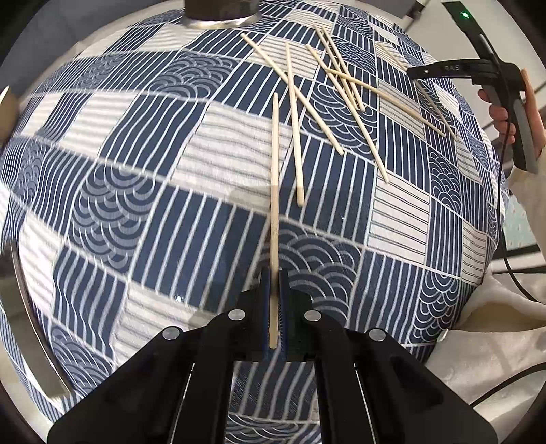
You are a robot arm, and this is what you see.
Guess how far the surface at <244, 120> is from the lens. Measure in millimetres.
Roughly 148 millimetres
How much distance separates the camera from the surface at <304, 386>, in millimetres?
Roughly 115 millimetres
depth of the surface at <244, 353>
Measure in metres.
Roughly 0.063 metres
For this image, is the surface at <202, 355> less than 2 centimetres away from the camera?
No
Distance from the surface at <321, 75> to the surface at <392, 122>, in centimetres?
Roughly 9.0 centimetres
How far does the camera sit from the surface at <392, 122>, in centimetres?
Roughly 18.1 centimetres
